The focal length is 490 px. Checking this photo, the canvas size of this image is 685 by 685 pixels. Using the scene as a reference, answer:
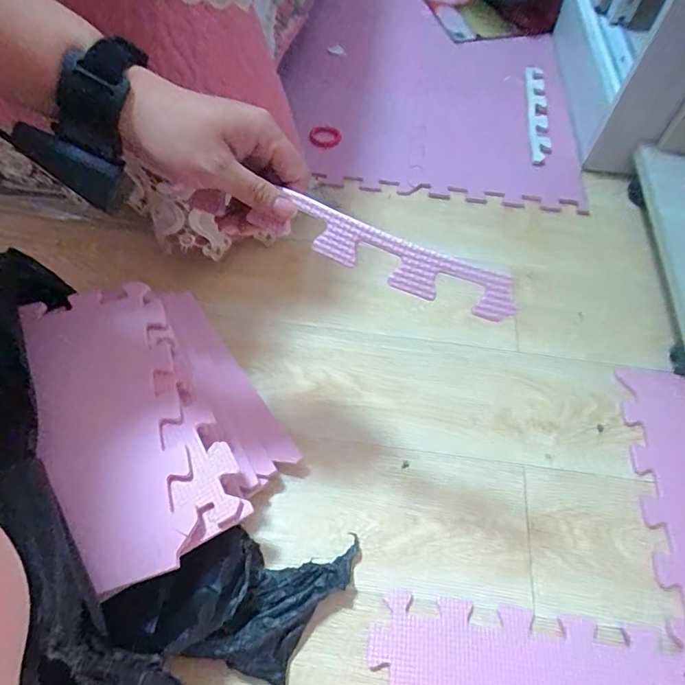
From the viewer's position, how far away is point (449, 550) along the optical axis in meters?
0.489

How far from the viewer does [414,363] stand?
606 mm

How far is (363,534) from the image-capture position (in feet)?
1.625

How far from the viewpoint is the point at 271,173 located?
0.342 m

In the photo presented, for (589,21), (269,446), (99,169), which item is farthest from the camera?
(589,21)

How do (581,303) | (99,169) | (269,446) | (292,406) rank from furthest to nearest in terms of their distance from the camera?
(581,303)
(292,406)
(269,446)
(99,169)

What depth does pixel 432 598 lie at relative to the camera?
0.465m

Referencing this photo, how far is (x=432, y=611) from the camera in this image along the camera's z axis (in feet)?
1.505

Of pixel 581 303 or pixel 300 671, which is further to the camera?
pixel 581 303

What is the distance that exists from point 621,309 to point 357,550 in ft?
1.511

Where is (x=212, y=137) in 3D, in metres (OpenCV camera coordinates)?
(-0.083, -0.131, 0.311)

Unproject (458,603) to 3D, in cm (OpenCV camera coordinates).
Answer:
(11.0, 24.8, 46.2)

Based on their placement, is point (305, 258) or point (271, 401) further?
point (305, 258)

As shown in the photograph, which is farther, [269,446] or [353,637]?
[269,446]

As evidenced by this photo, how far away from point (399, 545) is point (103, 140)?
1.425 ft

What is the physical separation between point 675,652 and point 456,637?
0.654 ft

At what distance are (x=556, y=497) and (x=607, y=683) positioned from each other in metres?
0.163

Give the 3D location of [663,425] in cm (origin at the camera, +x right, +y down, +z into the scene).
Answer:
(37.0, 9.6, 56.1)

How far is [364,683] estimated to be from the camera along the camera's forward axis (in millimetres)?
427

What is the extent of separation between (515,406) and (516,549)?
0.529ft

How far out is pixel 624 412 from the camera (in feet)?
1.885

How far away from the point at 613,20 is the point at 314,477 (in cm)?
93.4

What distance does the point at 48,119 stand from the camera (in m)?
0.308
